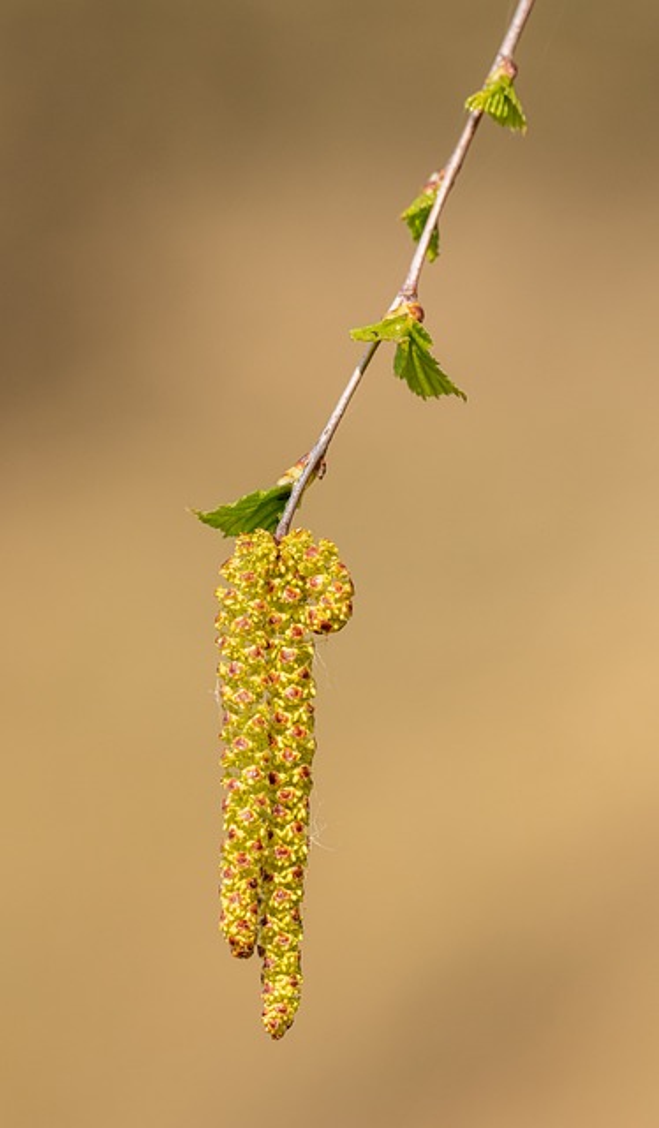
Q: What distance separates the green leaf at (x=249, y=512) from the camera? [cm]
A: About 21.1 cm
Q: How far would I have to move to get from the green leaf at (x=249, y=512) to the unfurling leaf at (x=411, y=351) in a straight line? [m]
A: About 0.022 m
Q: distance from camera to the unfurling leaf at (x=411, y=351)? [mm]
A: About 212 mm
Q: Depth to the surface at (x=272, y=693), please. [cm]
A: About 21.2 cm
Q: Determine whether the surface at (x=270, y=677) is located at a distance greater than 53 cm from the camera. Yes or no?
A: No
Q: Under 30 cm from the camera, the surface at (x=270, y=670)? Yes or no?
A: Yes
